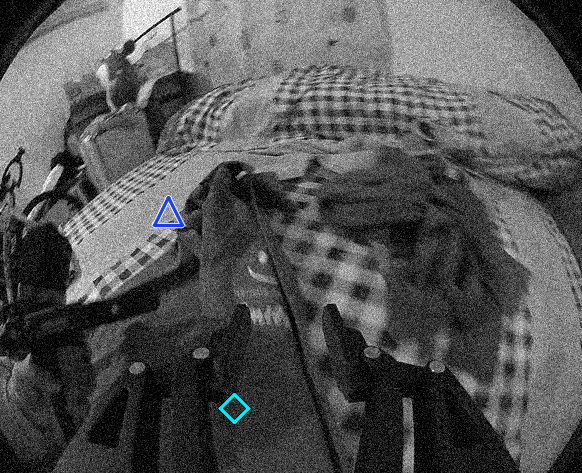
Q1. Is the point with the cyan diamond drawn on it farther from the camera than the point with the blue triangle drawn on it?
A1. no

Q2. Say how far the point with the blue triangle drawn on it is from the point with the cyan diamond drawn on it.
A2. The Euclidean distance from the point with the blue triangle drawn on it to the point with the cyan diamond drawn on it measures 44.3 cm.

